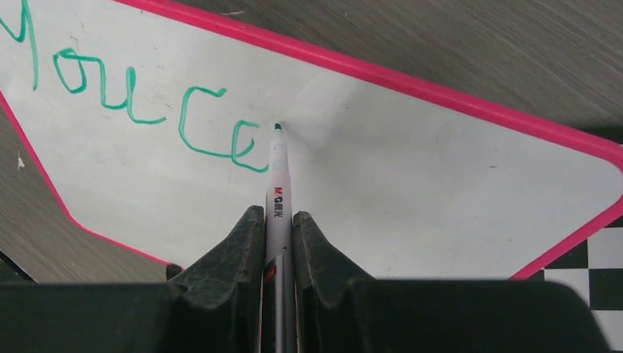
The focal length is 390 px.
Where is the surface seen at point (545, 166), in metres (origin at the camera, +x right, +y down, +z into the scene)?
(0.092, -0.004, 0.157)

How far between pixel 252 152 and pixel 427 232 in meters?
0.102

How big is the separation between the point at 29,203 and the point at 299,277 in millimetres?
448

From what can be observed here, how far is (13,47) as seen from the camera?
0.206 metres

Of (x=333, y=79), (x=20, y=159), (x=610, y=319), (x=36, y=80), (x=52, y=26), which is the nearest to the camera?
(x=333, y=79)

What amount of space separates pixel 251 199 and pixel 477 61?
0.260 meters

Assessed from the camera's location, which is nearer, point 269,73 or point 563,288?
point 563,288

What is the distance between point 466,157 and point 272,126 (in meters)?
0.088

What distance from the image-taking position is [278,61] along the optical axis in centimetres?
15.8

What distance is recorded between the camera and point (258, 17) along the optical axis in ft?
1.249

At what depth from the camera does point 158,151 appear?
0.779ft

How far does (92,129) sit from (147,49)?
9.6cm

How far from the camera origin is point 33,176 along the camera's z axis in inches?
16.22

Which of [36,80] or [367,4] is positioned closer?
[36,80]

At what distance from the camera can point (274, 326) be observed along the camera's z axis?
9.6 cm

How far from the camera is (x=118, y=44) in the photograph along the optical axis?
181 millimetres

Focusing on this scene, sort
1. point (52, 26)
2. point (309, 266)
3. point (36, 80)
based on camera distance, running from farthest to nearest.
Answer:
point (36, 80), point (52, 26), point (309, 266)

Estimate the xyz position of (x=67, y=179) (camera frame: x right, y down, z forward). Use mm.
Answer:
(-200, 3, 302)

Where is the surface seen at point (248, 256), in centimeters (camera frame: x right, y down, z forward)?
(-1.6, 2.0, 9.6)

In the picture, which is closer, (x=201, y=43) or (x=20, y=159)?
(x=201, y=43)

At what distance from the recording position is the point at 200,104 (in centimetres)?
19.3

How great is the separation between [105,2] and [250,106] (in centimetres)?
7.9

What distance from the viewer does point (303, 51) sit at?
0.501 ft
